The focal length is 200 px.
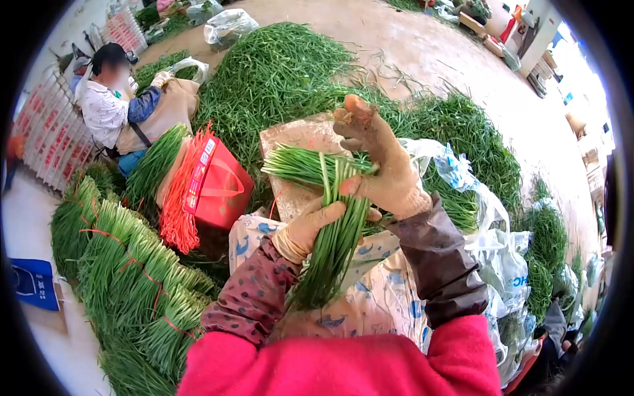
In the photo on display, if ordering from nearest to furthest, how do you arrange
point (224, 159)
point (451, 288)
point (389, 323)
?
point (451, 288) < point (389, 323) < point (224, 159)

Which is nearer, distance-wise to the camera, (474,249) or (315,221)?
(315,221)

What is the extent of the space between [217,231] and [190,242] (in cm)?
44.6

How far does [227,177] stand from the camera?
746 mm

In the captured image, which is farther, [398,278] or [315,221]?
[398,278]

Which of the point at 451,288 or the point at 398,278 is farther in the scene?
the point at 398,278

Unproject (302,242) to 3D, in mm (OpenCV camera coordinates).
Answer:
(-13, 63, 301)

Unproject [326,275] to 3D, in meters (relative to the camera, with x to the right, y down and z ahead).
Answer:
(0.025, 0.130, 0.332)

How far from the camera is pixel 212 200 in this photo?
670 millimetres

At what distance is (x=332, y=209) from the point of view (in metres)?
0.266

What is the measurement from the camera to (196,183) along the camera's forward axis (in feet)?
1.887

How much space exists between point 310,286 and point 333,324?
0.081m

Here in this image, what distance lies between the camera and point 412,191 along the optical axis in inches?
9.06

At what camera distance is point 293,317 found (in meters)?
0.356

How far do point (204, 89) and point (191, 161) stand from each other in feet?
3.198

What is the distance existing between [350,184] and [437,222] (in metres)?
0.134

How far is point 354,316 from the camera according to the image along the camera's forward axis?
1.036ft

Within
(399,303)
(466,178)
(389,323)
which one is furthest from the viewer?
(466,178)

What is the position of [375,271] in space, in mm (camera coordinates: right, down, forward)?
(151, 170, 443)

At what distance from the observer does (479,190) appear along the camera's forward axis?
0.668m

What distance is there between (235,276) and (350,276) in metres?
0.350

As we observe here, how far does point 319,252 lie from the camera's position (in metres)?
0.310

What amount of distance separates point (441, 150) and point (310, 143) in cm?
64.3
